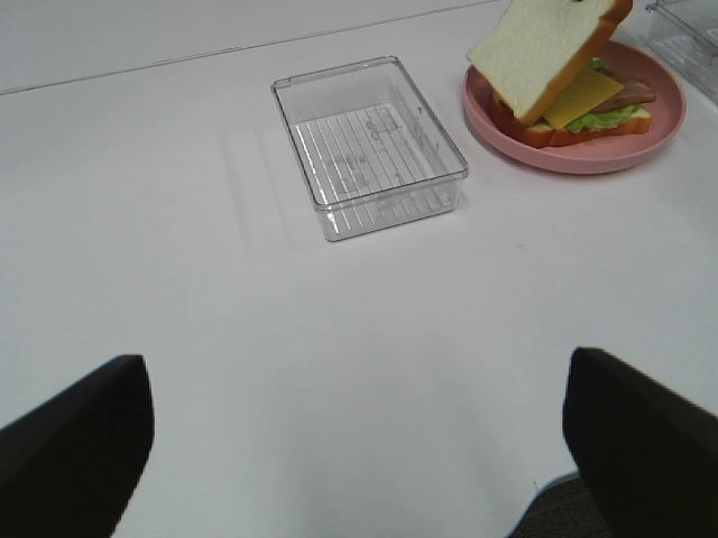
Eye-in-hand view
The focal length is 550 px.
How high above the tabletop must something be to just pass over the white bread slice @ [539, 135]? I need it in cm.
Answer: 2.4
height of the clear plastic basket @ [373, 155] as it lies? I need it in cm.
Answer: 4.7
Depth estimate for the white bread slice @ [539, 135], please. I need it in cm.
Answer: 52.3
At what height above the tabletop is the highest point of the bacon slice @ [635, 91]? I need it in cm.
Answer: 3.6
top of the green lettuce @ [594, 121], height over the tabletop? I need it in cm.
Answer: 2.9
